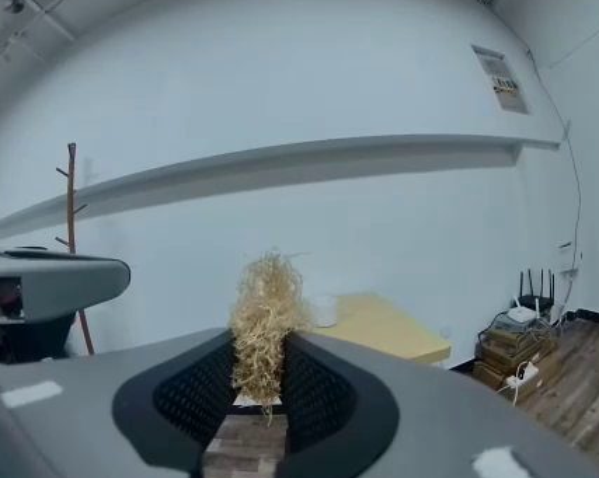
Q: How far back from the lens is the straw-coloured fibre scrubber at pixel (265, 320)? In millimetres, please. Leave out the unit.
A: 86
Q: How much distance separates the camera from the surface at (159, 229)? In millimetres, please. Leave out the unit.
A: 994
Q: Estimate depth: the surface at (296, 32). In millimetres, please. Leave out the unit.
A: 875
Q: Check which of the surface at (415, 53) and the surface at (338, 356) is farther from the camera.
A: surface at (415, 53)
